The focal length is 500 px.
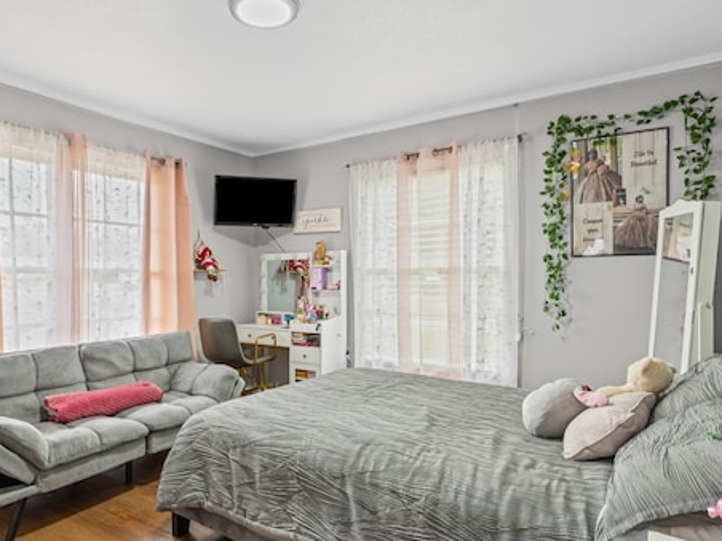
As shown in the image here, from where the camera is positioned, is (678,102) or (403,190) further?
(403,190)

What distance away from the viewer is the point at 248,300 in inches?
208

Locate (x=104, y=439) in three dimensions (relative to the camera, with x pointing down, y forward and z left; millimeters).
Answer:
(961, 2727, 1458)

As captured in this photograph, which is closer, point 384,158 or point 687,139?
point 687,139

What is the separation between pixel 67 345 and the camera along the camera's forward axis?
3442mm

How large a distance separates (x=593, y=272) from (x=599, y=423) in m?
2.01

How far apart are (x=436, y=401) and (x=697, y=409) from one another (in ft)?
4.01

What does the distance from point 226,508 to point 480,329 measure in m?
2.50

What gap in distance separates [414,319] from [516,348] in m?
0.84

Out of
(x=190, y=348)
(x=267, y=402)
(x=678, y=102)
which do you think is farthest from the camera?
(x=190, y=348)

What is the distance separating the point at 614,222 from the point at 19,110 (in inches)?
165

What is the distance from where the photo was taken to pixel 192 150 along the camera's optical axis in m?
4.63

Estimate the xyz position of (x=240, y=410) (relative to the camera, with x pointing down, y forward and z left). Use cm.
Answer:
(69, 244, 60)

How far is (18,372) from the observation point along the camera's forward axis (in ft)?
9.72

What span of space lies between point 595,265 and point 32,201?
13.1 ft

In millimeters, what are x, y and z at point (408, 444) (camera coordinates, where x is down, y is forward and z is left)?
(696, 2055, -181)

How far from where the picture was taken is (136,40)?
8.78 feet

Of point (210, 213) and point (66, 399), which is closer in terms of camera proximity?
point (66, 399)

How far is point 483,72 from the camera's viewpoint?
3.40 metres

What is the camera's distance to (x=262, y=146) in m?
5.11

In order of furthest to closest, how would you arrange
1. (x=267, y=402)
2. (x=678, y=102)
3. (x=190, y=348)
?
(x=190, y=348), (x=678, y=102), (x=267, y=402)

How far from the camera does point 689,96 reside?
3.39 metres

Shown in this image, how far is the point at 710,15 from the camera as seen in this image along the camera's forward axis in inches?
109
